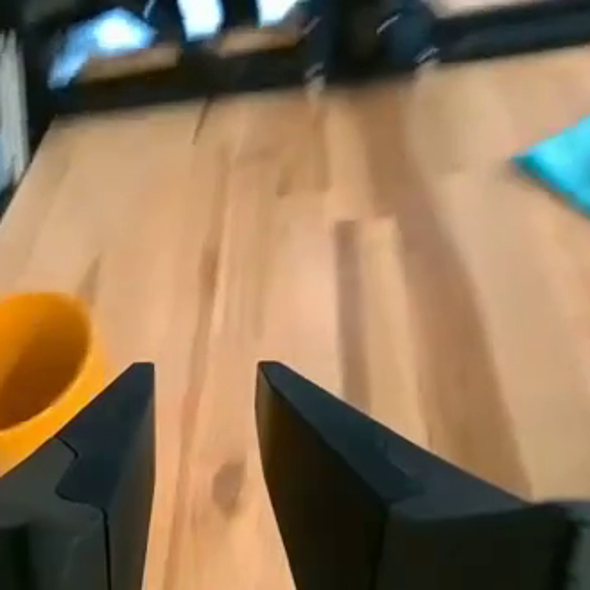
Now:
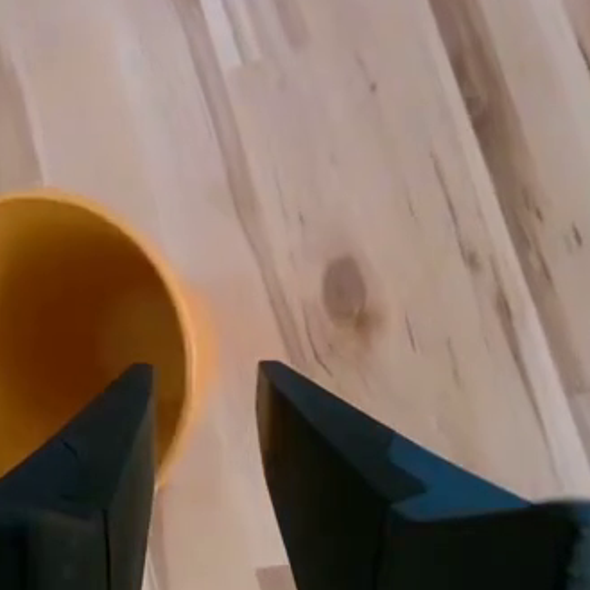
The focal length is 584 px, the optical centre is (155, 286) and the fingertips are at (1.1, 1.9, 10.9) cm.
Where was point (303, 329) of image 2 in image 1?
[191, 505]
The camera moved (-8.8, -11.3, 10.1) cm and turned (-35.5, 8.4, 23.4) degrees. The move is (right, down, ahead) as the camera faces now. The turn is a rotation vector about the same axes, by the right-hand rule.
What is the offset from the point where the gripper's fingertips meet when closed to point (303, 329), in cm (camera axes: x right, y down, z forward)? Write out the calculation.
Same point in image 1: (191, 505)
Lens distortion: small
Without the rotation = (191, 505) rotated by (35.5, -8.4, -23.4) degrees = (113, 126)
Shift in y = 126 - 329 = -203 px
Pixels from centre = 126 - 286 = -160 px
Depth = (focal length × move down - pixels from centre × move ahead) / shift = (584 × (-11.3) - (-160) × 10.1) / (-203) = (-6599.2 - (-1616)) / (-203) = -4983.2 / (-203) = 24.5 cm
Right of the camera = (x - centre x) × depth / focal length = (303 - 155) × 24.5 / 584 = 6.2 cm
Down from the camera = (y - centre y) × depth / focal length = (329 - 286) × 24.5 / 584 = 1.8 cm
From the fingertips = (right, down, depth) - fingertips = (6.2, 1.8, 24.5) - (1.1, 1.9, 10.9) = (5.1, -0.1, 13.6) cm
Between the fingers? no
